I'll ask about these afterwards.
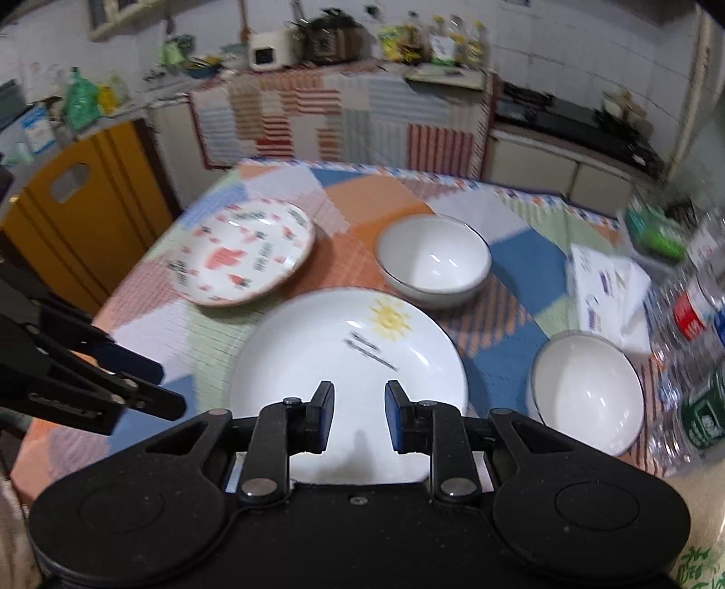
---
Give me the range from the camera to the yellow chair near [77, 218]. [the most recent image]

about 47.7 centimeters

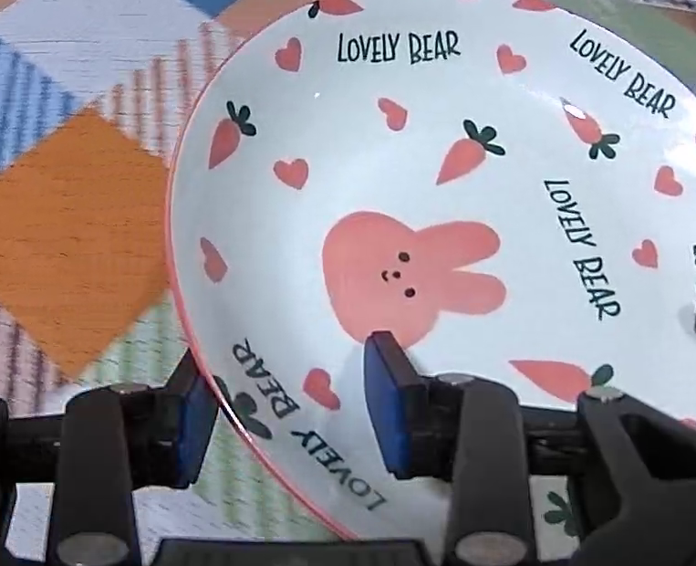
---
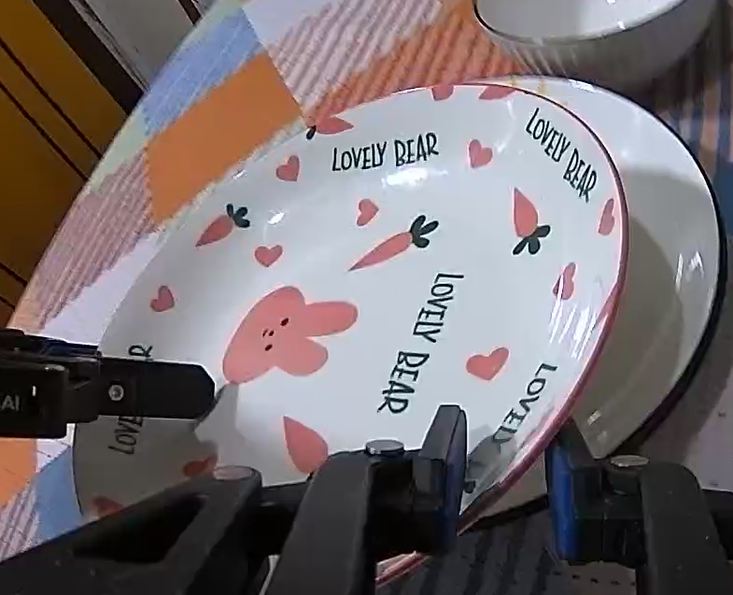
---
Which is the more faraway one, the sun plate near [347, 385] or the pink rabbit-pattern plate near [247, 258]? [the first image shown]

the pink rabbit-pattern plate

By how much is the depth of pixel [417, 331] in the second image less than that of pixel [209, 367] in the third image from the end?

15.7 centimeters

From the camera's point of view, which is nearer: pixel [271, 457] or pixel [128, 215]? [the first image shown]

pixel [271, 457]

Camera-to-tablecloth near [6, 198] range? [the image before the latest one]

about 34.1 centimeters

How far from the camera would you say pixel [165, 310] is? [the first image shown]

about 39.6 centimeters

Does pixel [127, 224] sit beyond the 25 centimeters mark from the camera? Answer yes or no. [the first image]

yes

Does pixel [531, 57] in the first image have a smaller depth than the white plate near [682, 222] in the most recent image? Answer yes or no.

no

